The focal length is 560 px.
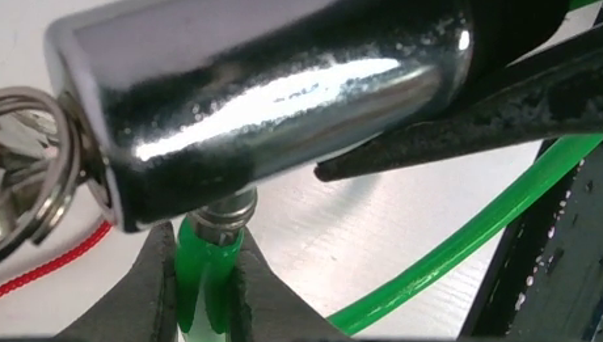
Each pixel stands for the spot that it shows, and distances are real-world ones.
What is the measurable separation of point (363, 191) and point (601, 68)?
28.0 centimetres

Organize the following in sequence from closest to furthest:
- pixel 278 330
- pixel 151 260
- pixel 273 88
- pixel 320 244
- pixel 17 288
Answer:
pixel 273 88, pixel 278 330, pixel 151 260, pixel 17 288, pixel 320 244

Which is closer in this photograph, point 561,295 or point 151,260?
point 151,260

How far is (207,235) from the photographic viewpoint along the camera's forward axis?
0.101 meters

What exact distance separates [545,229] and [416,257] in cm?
9.1

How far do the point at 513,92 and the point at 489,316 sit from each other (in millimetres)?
351

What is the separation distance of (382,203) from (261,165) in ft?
0.960

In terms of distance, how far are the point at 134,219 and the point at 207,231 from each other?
0.048m

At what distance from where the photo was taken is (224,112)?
0.051m

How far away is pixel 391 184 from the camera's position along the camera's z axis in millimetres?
344

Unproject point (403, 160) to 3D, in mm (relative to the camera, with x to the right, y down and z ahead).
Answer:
(14, -1, 82)

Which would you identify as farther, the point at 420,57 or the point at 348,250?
the point at 348,250

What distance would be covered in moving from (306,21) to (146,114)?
0.018 m

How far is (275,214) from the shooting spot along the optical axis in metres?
0.321

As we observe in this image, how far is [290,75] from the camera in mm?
53

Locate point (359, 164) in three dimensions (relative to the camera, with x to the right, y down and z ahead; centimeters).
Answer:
(0.8, -0.1, 8.8)

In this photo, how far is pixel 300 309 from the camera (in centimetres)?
8.9

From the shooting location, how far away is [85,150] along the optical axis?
5.0 centimetres

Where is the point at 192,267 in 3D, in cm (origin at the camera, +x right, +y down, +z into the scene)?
(-2.1, 1.9, 10.6)

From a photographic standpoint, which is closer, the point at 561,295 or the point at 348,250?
the point at 348,250

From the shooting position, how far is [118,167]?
1.89 inches

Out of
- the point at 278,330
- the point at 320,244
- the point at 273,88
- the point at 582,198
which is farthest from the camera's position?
the point at 582,198

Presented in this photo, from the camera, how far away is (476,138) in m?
0.072
